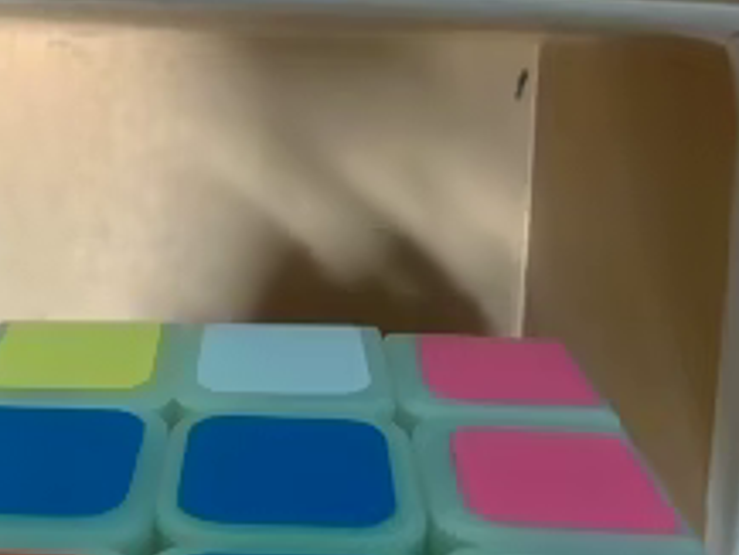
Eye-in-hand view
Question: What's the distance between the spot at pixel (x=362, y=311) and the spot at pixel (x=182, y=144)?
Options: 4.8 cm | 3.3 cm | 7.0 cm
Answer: 4.8 cm

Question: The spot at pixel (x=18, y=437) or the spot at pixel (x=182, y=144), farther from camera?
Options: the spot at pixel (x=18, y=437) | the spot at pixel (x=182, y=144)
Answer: the spot at pixel (x=182, y=144)

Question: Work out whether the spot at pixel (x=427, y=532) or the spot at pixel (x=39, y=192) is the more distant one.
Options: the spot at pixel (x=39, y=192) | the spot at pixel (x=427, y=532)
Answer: the spot at pixel (x=39, y=192)

